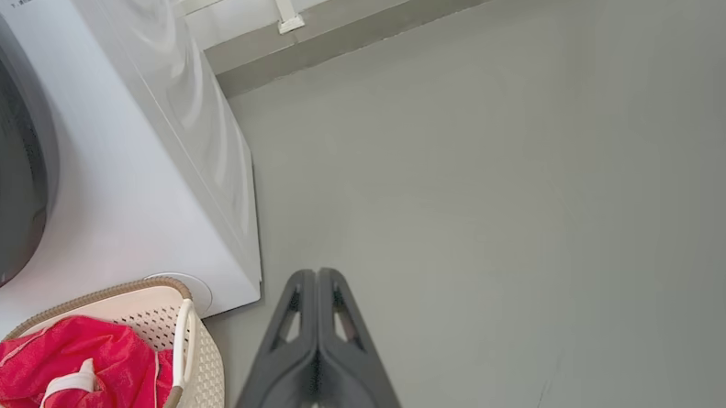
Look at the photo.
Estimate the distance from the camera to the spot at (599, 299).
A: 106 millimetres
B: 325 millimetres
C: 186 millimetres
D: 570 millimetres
D
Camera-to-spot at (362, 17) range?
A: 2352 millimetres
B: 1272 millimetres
B
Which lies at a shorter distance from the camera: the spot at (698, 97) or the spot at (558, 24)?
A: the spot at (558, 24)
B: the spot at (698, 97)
B
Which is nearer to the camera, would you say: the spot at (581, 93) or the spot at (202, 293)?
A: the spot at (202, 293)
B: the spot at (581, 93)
A
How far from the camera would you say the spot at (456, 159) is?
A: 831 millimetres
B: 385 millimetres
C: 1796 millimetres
A
